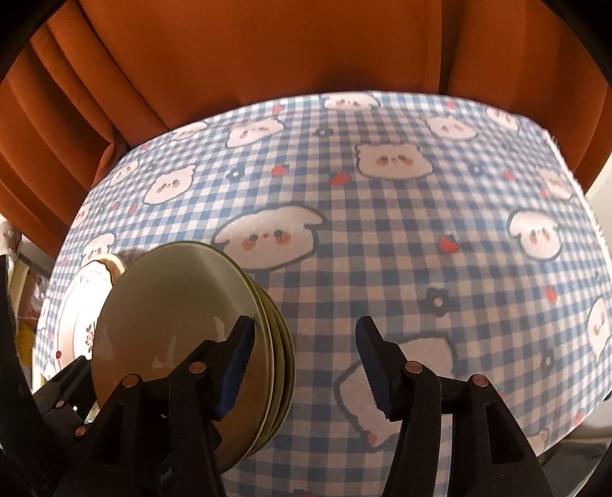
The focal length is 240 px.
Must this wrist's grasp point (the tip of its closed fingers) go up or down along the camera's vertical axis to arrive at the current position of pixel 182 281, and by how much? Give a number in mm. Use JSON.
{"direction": "up", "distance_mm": 25}

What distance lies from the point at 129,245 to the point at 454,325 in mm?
410

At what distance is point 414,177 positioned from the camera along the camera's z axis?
0.248m

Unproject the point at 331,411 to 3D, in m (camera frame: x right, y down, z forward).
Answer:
(0.021, 0.116, 0.156)

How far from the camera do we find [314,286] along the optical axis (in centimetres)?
20.7

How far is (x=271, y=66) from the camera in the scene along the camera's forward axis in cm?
31.9

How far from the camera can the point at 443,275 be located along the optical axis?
19.1 centimetres

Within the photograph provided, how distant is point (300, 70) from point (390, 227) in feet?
1.151

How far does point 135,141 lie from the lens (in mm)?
428

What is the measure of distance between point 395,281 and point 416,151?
19.8cm

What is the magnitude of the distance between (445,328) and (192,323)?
195 millimetres

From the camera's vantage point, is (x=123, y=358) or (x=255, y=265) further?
(x=255, y=265)

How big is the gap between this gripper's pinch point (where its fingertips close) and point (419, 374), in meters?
0.076

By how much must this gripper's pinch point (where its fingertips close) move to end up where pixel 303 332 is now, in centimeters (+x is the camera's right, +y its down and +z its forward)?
(-0.2, 2.1, 6.0)

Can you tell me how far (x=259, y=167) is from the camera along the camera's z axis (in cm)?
29.5

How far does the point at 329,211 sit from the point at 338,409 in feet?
0.617

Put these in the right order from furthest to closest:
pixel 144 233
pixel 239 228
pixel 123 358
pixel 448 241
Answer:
pixel 144 233 > pixel 239 228 > pixel 448 241 > pixel 123 358

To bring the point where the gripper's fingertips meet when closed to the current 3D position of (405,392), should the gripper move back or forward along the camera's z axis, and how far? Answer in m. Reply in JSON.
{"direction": "back", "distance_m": 0.070}

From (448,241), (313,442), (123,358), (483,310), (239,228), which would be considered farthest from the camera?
(239,228)

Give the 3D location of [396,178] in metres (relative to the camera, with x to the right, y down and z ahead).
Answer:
(0.109, -0.099, 0.251)

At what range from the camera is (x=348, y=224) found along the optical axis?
0.757 ft

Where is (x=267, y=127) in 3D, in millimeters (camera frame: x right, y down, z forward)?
(-62, -225, 346)

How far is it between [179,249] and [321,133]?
28.5 centimetres

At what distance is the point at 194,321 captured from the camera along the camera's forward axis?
0.442ft

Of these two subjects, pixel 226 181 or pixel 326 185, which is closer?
pixel 326 185

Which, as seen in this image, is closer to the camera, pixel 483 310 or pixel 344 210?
pixel 483 310

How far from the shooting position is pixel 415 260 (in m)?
0.202
